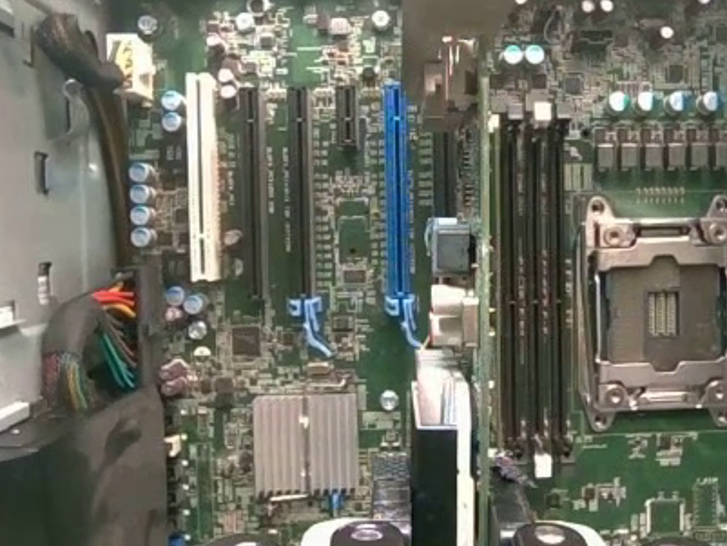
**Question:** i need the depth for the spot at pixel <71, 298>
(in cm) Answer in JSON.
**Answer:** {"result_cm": 27.6}

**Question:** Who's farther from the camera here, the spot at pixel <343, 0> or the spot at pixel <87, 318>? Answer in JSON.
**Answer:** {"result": "spot at pixel <343, 0>"}

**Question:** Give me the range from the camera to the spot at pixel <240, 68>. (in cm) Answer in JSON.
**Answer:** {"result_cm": 30.9}

